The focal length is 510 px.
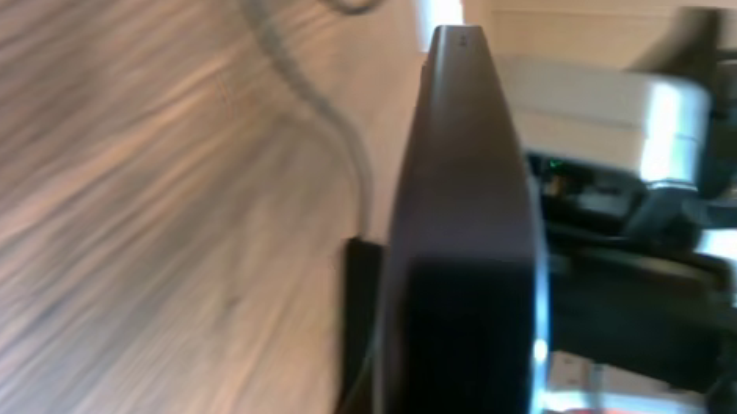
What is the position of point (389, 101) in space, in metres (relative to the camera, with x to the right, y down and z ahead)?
(0.021, -0.099, 0.476)

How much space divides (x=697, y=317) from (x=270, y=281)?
0.250 m

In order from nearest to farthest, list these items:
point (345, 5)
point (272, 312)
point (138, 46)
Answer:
1. point (138, 46)
2. point (272, 312)
3. point (345, 5)

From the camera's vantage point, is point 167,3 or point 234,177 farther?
point 234,177

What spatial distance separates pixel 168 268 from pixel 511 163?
0.219 metres

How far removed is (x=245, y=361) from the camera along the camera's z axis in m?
0.322

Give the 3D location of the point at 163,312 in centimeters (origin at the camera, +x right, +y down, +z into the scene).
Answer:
(-9.6, 5.0, 25.3)

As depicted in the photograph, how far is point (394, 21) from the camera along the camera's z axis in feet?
1.490

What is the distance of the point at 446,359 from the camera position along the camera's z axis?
0.054 meters

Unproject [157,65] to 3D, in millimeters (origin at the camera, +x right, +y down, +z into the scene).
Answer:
(-90, -61, 224)

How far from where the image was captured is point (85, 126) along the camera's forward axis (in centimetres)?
20.0

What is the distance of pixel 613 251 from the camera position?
0.159 metres

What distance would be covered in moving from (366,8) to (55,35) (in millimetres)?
260

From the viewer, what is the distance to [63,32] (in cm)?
18.5

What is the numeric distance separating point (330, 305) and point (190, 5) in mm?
258

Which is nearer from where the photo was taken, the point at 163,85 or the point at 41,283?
the point at 41,283

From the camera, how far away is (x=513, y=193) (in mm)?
60

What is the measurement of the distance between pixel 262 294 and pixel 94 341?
118 mm

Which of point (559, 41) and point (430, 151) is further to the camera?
point (559, 41)

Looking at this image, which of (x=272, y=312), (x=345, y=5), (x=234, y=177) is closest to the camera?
(x=234, y=177)

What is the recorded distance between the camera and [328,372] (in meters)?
0.439

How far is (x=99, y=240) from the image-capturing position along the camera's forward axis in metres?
0.214

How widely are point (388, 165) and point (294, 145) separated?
0.574 feet
